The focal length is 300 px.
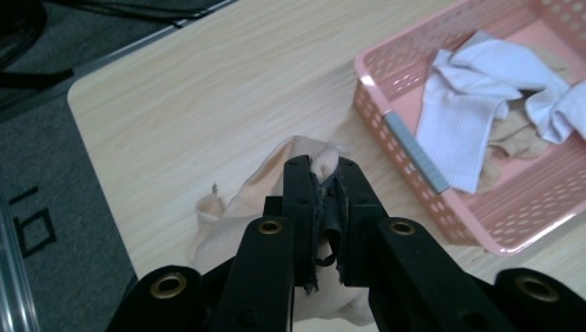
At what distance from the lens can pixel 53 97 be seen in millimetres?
1122

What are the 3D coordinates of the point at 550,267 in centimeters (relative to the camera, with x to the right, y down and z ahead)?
(26.0, 10.2, 30.0)

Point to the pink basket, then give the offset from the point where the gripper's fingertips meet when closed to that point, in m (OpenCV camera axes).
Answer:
(408, 148), offset (0.088, -0.022, 0.139)

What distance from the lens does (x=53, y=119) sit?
1095 millimetres

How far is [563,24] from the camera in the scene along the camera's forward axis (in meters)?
0.36

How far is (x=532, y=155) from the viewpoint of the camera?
0.32 m

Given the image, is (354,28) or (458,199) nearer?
(458,199)

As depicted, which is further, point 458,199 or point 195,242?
point 195,242

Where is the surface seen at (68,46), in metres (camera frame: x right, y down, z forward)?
(-0.886, -0.472, 1.172)

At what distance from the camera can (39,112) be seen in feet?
3.62

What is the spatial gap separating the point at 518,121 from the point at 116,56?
1297mm

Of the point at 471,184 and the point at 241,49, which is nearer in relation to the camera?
the point at 471,184

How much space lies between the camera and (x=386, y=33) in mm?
384

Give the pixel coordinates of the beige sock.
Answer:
(227, 213)

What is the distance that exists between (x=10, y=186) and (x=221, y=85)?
112.7 cm

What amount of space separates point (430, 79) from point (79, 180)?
113.4 cm

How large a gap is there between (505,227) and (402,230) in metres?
0.29

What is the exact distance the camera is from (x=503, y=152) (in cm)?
31.9

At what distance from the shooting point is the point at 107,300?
91.5 centimetres
